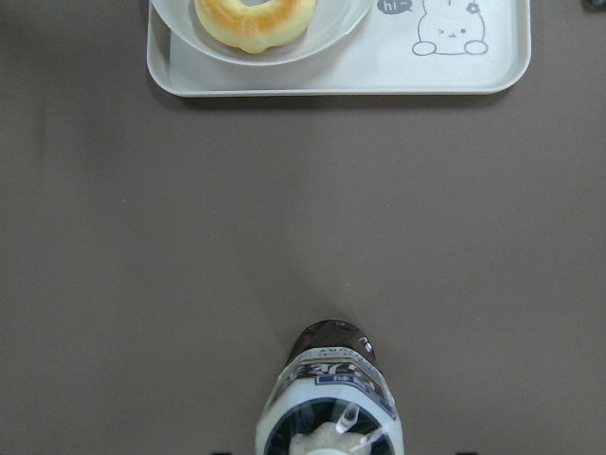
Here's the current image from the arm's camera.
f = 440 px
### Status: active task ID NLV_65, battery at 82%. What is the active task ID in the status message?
NLV_65

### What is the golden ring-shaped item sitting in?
A pale bowl

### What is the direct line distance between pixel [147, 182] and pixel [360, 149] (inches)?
7.1

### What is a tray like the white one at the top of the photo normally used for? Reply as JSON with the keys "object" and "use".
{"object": "tray", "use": "holding and carrying food or other small items"}

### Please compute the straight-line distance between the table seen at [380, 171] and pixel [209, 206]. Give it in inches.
5.6

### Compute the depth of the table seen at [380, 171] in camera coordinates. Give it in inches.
13.9

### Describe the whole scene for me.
The photo looks down on a plain grey-brown surface. At the top is a white tray with a cute cartoon animal drawn on it, and a pale bowl holding a golden, ring-shaped item that looks like bread or a doughnut. At the bottom is a bottle-like object with a dark end and a printed label, partly cut off by the edge of the photo.

